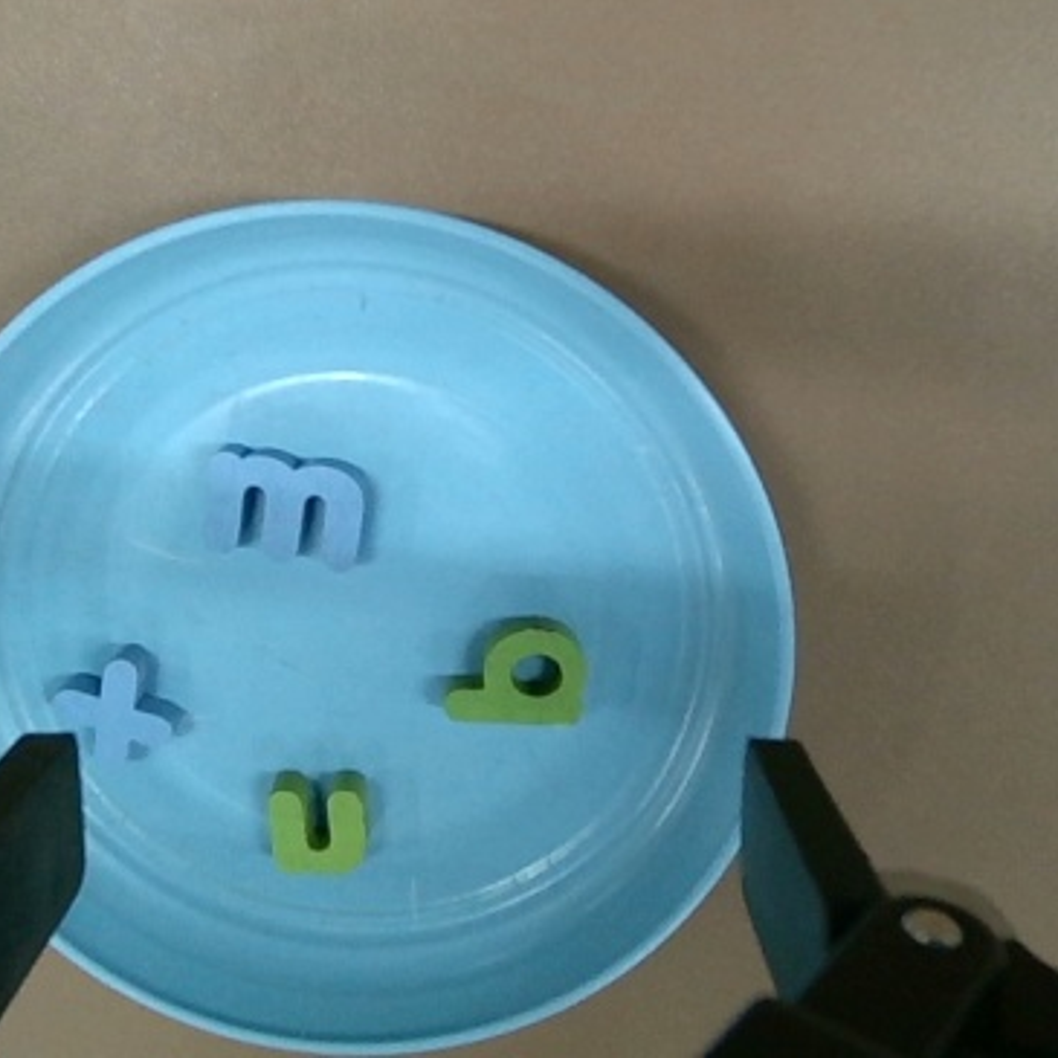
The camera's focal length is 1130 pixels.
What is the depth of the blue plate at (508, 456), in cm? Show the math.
True span: about 19.7 cm
Edge pixels: (65, 282), (629, 966)
Apparent span = sqrt((629 - 65)^2 + (966 - 282)^2) = 887 px
Depth = focal length * true span / apparent span = 1130 * 19.7 / 887 = 25.1 cm
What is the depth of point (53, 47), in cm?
25.0
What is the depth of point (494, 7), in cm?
24.6
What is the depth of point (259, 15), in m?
0.247
